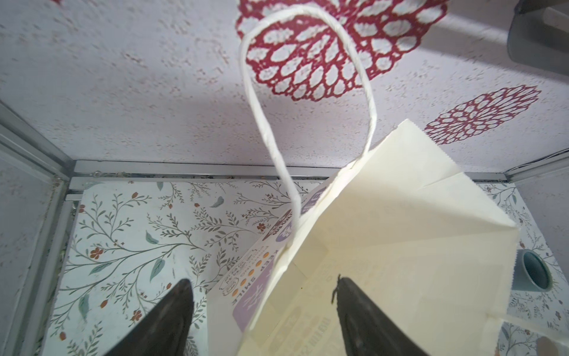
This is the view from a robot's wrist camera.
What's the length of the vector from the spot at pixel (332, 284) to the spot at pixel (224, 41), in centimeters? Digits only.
28.6
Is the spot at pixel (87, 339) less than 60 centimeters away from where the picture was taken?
yep
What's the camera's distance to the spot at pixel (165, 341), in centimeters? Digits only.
6.9
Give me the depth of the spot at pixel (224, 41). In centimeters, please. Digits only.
20.3
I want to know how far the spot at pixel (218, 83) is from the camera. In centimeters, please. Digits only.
24.8
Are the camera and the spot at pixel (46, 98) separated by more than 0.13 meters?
yep
